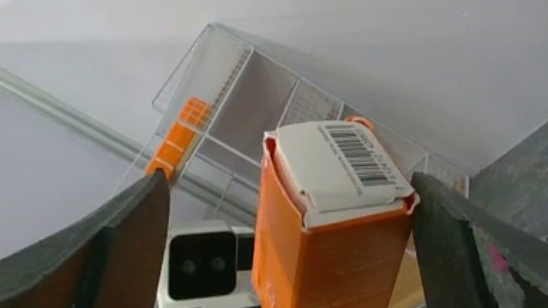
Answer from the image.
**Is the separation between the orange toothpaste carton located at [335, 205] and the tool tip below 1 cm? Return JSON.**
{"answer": false}

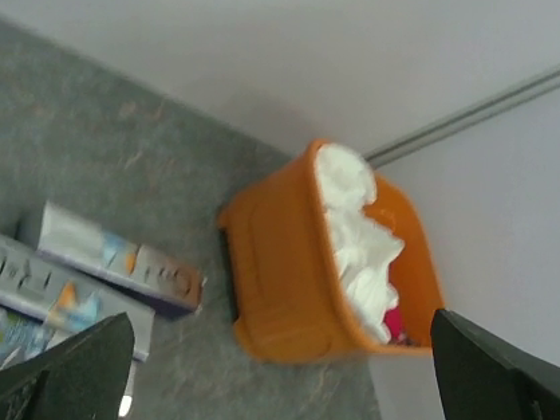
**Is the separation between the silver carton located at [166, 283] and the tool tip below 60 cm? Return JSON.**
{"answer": true}

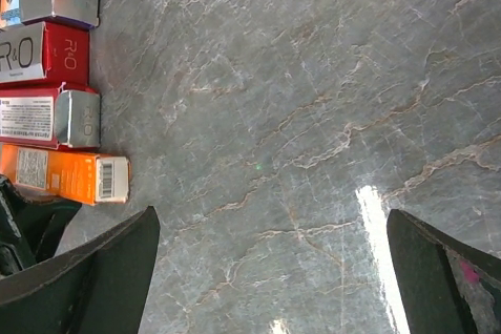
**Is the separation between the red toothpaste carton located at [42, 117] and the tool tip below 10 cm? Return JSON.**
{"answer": false}

